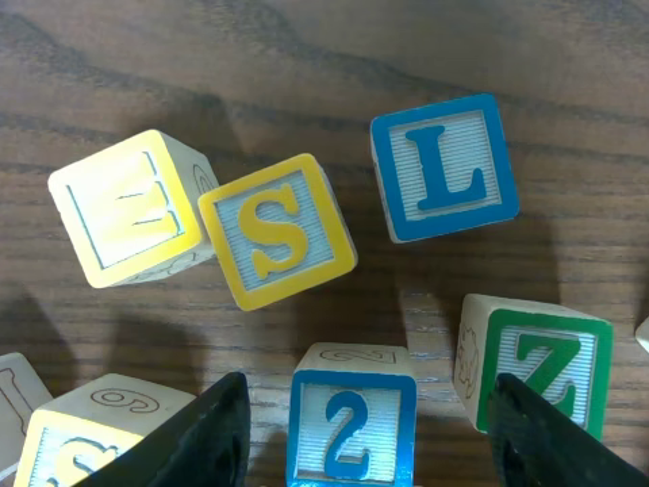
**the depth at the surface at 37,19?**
Around 14.6 cm

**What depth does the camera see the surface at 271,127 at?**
Around 13.7 cm

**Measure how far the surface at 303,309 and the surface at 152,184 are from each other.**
Around 5.5 cm

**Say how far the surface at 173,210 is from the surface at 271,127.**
Around 4.4 cm

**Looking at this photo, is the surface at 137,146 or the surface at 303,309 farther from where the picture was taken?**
The surface at 303,309

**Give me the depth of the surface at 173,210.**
Around 10.8 cm

